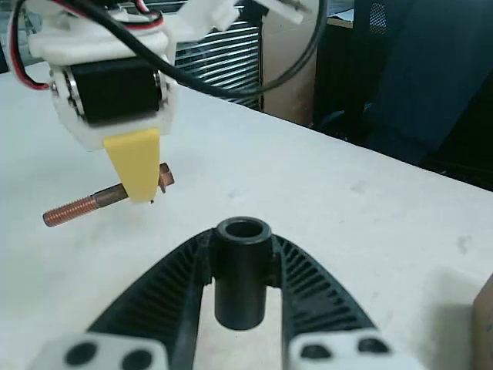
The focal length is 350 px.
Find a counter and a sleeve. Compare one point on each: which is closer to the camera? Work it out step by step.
Counter: at (361, 193), depth ≈ 37.6 cm
Sleeve: at (243, 269), depth ≈ 12.1 cm
Compare the depths: 12.1 < 37.6
Closer to the camera: sleeve
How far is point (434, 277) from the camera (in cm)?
28.5
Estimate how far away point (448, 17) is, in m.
0.565
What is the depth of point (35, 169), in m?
0.379
